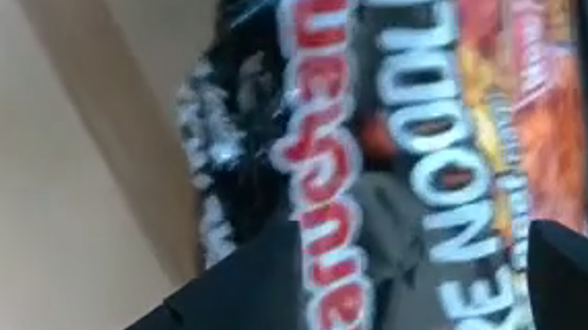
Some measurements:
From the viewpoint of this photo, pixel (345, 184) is 12.2 cm away.
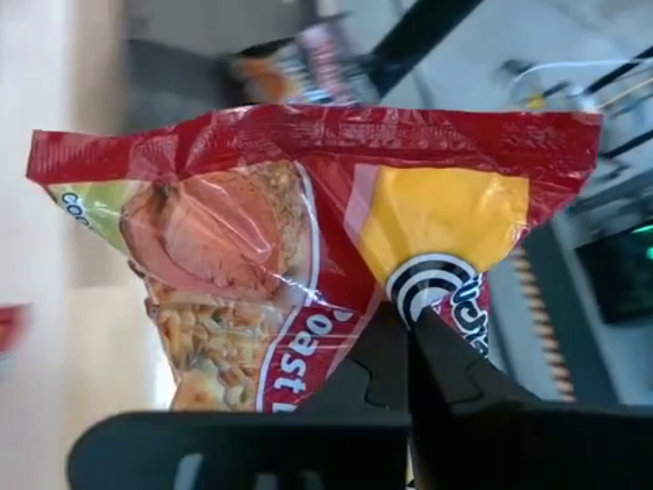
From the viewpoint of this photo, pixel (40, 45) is 32.9 cm away.
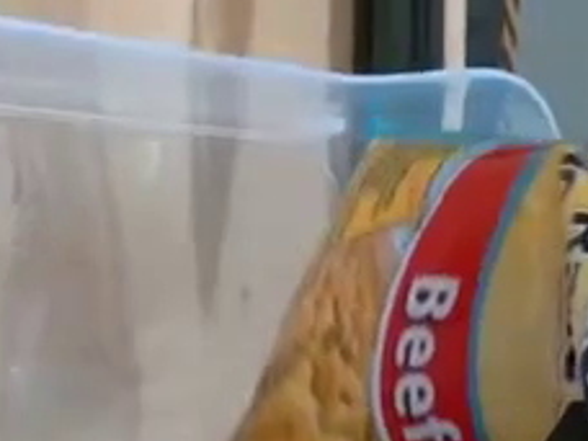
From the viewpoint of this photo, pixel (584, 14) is 158.1 cm away.
